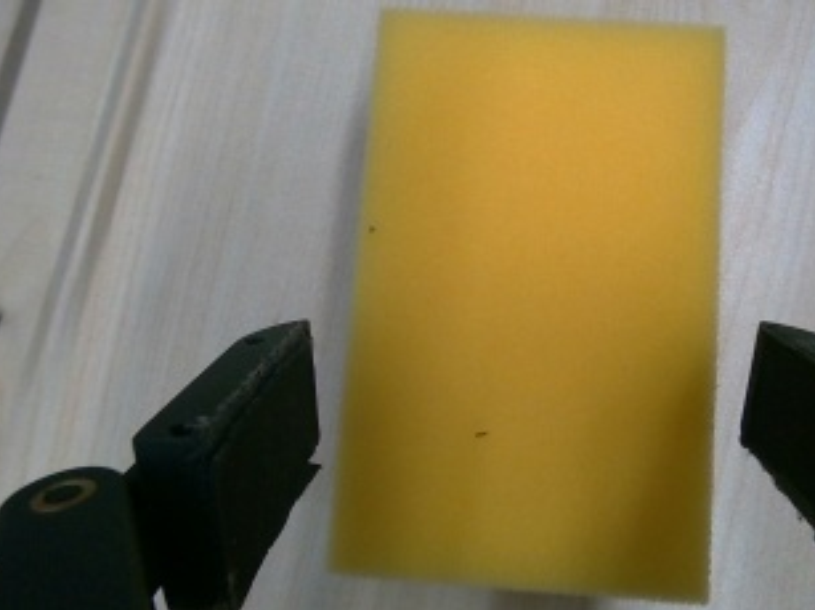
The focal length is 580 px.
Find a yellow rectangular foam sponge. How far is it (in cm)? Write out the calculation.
Position in the image: (524, 470)
Endpoints: (358, 292), (715, 315)
Size in pixels = sqrt((715 - 358)**2 + (315 - 292)**2) = 358 px
True size ~ 6.7 cm
Depth = focal length * true size / size in pixels = 580 * 6.7 / 358 = 10.9 cm
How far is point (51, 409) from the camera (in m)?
0.141
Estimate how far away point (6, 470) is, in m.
0.139
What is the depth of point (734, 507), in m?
0.137
